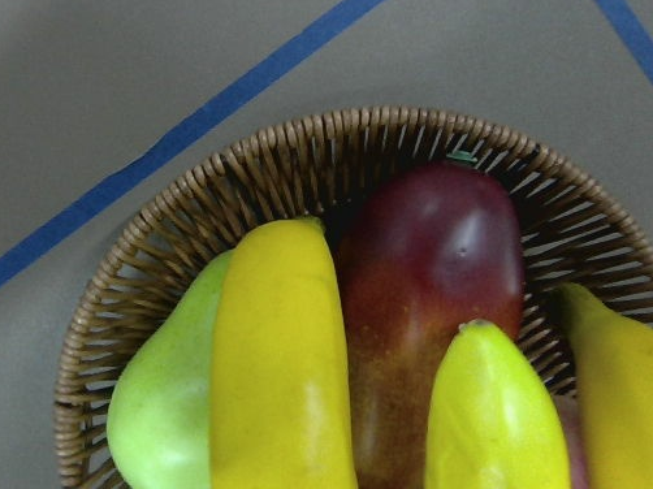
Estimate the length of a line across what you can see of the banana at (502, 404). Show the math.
True size ≈ 3.2 cm
Endpoints: (431, 404), (553, 404)
Size in pixels = 553 - 431 = 122 px
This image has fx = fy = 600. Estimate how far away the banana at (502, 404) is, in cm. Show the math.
Depth = focal length * true size / size in pixels = 600 * 3.2 / 122 = 15.7 cm
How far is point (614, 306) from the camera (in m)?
0.225
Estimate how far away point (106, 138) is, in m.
0.248
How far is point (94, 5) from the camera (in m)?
0.243
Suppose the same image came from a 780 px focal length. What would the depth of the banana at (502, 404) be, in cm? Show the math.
Depth = focal length * true size / size in pixels = 780 * 3.2 / 122 = 20.5 cm
